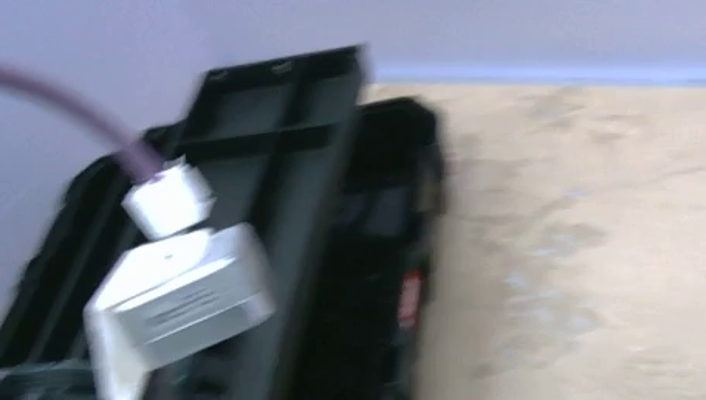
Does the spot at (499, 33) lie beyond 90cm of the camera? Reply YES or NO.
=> NO.
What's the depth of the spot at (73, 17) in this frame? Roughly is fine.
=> The estimated depth of the spot at (73, 17) from the camera is 84cm.
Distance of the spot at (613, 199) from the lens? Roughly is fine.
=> In camera coordinates, the spot at (613, 199) has a depth of 59cm.
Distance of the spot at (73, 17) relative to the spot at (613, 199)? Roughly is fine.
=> The distance of the spot at (613, 199) from the spot at (73, 17) is about 65cm.
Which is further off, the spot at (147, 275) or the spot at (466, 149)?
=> Measured from the camera, the farther of the spot at (147, 275) and the spot at (466, 149) is the spot at (466, 149).
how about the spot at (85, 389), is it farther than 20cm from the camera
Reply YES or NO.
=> YES.
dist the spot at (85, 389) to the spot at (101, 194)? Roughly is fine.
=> The spot at (101, 194) lies at a distance from the spot at (85, 389) of about 59cm.
